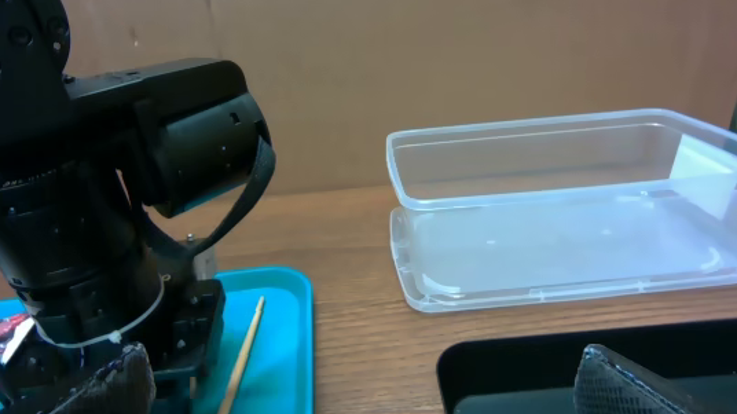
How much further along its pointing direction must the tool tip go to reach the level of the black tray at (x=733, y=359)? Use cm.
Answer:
15.6 centimetres
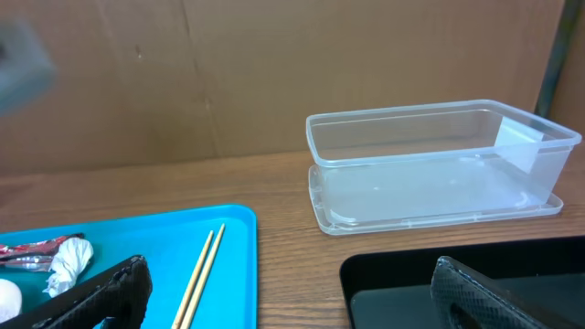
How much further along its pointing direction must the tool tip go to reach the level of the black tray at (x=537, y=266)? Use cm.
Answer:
15.6 centimetres
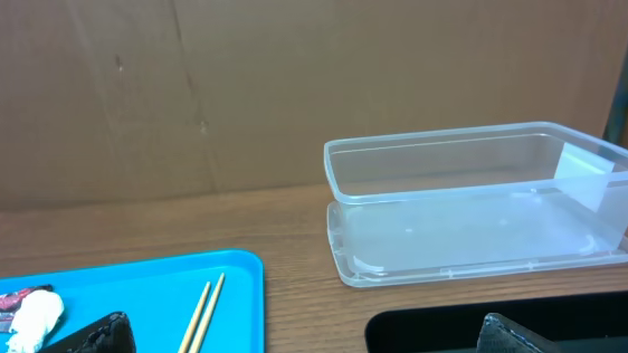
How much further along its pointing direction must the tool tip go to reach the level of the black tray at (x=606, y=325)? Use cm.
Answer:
15.6 centimetres
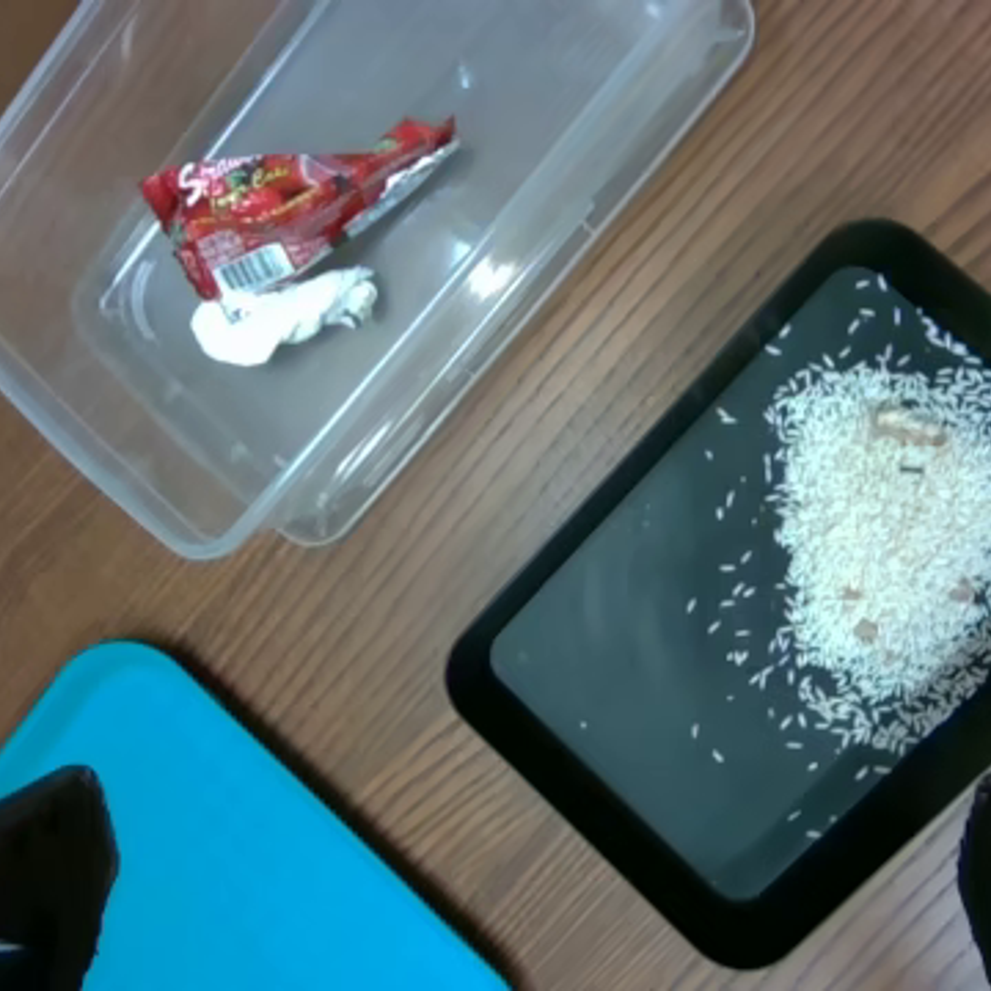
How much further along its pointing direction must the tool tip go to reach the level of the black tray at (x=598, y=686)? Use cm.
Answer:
27.0 centimetres
